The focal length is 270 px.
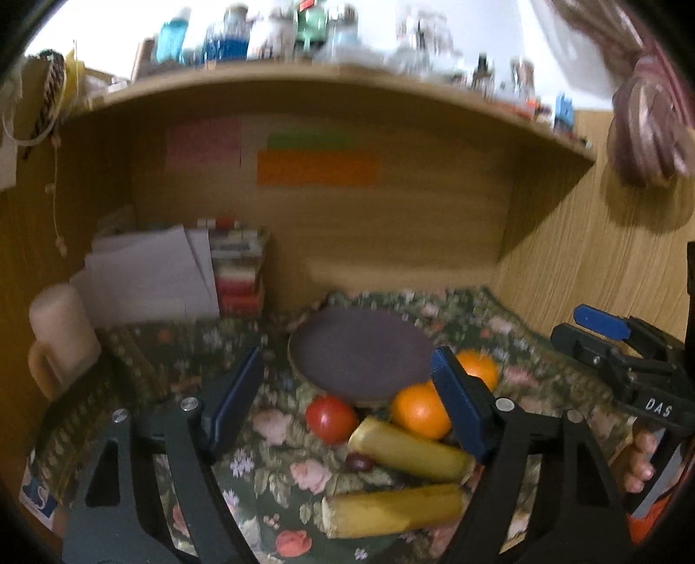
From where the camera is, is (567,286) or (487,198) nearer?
(567,286)

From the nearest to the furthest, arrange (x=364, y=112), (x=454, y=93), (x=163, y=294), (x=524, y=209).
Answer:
1. (x=454, y=93)
2. (x=163, y=294)
3. (x=364, y=112)
4. (x=524, y=209)

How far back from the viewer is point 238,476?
0.541 feet

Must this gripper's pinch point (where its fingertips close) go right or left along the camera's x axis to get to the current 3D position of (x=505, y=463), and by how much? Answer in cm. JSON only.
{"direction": "right", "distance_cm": 3.9}

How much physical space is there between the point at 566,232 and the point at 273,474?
1.789 ft

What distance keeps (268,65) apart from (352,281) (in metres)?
0.41

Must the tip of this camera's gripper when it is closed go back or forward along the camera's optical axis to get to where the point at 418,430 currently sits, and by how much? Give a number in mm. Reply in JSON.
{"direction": "forward", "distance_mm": 73}

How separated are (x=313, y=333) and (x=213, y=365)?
5.76 inches

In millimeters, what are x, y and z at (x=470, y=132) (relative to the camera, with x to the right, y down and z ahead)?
(208, -251, 367)

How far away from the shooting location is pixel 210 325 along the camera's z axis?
1.068 feet

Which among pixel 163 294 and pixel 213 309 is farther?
pixel 213 309

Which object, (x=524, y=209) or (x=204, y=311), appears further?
(x=524, y=209)

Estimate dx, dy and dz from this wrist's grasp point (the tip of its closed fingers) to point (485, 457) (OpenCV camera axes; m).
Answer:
(0.039, 0.015, -0.076)

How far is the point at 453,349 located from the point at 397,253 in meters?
0.22

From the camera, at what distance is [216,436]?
59 mm

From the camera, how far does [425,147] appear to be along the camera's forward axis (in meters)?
0.43

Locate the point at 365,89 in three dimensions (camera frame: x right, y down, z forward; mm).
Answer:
(17, -190, 216)

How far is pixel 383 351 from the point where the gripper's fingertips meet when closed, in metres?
0.24

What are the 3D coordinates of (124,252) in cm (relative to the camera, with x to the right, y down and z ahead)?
(-30.3, -3.7, 26.6)

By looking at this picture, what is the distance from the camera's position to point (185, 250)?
311 mm

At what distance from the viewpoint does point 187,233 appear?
0.31 metres

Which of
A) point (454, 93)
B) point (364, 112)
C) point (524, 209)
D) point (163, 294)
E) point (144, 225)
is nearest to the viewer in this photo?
point (454, 93)

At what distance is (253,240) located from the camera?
36.6 centimetres

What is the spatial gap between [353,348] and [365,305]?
143mm

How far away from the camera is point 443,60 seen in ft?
1.04

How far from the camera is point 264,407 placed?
25.6 cm

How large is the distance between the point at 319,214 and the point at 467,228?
30.6 cm
